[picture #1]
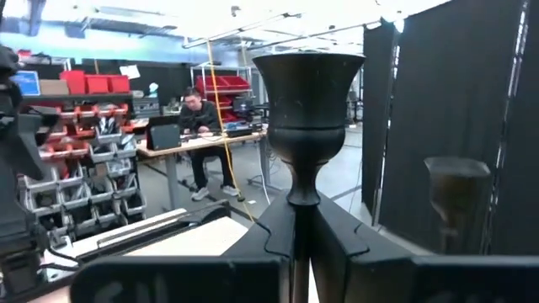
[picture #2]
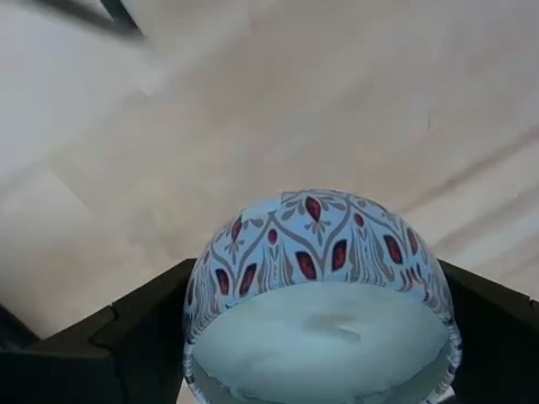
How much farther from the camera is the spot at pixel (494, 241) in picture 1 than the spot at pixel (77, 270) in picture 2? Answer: 1.39 m
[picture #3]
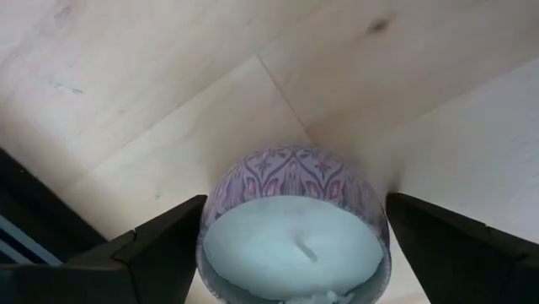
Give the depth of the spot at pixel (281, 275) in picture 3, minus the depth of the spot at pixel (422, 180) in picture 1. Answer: -1.95 m
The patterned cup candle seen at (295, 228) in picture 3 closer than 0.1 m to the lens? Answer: yes
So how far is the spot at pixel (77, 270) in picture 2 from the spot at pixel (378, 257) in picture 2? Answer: 0.31 m
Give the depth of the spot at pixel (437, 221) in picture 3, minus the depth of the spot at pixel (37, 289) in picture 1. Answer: -0.43 m
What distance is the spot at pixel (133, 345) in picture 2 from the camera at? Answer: 0.07 m
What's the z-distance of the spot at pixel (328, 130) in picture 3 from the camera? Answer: 0.10 m
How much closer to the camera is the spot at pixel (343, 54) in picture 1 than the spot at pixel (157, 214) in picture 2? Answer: 0.22 m
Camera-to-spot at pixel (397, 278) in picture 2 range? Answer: 0.07 m
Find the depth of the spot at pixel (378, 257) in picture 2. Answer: 0.07 m
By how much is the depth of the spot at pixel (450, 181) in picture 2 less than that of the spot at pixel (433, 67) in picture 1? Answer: 1.59 m
